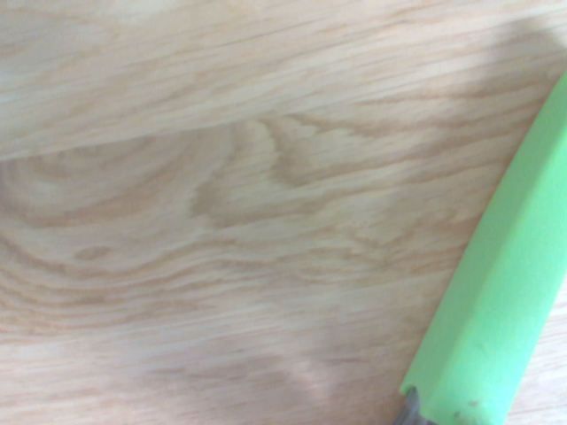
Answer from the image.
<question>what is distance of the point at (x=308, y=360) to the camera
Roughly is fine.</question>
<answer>16 cm</answer>
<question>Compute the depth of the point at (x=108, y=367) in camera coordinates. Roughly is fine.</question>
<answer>16 cm</answer>
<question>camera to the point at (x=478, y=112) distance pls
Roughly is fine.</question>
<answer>16 cm</answer>
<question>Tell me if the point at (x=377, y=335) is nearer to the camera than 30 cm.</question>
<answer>Yes</answer>
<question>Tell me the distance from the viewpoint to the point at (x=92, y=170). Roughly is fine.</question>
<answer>16 cm</answer>
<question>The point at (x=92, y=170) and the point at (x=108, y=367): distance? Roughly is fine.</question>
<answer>6 cm</answer>
